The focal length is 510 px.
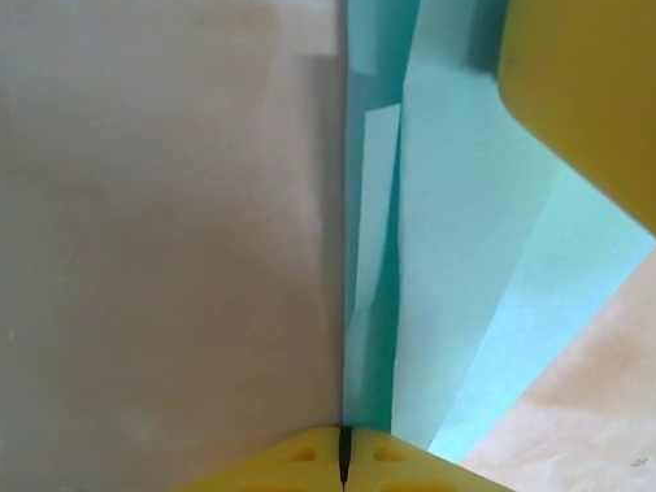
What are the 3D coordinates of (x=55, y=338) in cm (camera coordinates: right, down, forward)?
(-3.6, 1.2, 6.7)

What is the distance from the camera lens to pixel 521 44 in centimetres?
5.4

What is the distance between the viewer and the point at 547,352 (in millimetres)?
98

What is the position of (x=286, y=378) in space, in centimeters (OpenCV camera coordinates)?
(-0.7, 2.1, 8.2)

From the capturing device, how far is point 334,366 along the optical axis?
0.084 meters

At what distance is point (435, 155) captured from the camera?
0.069 metres

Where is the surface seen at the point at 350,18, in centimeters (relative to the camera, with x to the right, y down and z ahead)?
(0.3, -2.7, 6.2)

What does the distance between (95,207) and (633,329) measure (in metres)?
0.106

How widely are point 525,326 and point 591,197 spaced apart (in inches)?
0.99

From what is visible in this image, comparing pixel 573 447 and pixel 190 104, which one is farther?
pixel 573 447

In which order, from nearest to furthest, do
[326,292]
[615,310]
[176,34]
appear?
1. [176,34]
2. [326,292]
3. [615,310]

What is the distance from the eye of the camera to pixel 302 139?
0.067 meters

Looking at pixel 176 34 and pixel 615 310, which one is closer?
pixel 176 34

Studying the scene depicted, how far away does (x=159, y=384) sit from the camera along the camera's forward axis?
0.246ft

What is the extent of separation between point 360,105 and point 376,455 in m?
0.052

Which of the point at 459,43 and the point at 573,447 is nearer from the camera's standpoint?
the point at 459,43

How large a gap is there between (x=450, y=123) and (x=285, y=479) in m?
0.054

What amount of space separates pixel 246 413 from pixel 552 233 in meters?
0.058

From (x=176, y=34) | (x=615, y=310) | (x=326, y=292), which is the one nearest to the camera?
(x=176, y=34)

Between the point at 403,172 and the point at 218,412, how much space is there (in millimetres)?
47

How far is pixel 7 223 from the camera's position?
0.196 feet

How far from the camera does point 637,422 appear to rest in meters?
0.123

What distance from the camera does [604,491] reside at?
13.3 centimetres
